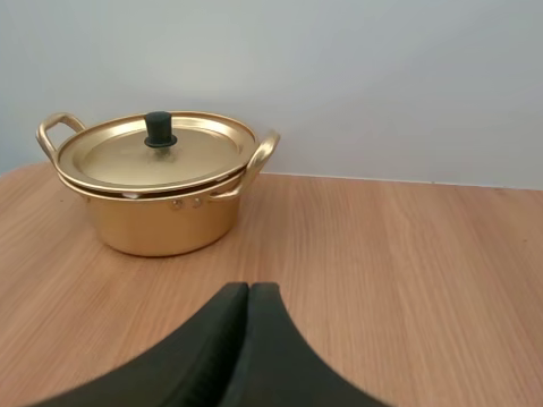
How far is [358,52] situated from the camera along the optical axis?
16.90 inches

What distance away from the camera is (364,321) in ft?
1.028

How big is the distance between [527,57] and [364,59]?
0.522 feet

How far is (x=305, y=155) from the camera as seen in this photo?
496 mm

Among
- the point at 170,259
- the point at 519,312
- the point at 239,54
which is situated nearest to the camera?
the point at 519,312

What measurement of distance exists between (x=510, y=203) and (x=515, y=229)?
5.3 centimetres

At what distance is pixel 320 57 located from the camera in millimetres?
437

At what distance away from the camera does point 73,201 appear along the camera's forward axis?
0.462 meters

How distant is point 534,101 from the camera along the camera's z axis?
1.410 ft

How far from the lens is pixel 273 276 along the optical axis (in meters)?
0.357

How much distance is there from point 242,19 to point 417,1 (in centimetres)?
16.9

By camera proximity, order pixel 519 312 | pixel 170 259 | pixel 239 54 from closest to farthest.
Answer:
1. pixel 519 312
2. pixel 170 259
3. pixel 239 54

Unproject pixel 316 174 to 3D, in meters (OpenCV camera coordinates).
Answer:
(0.052, -0.034, 0.506)

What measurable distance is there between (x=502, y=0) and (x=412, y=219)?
22.1cm

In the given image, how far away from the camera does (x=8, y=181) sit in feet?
1.640

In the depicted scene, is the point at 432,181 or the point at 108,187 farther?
the point at 432,181

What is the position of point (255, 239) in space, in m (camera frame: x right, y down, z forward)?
(-0.014, 0.032, 0.400)

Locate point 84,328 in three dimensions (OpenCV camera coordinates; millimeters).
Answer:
(-128, 85, 312)

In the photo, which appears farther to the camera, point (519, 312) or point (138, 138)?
point (138, 138)

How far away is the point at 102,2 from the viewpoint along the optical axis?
0.438 m

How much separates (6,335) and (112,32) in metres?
0.301

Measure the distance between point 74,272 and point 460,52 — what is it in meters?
0.402

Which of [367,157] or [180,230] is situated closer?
[180,230]
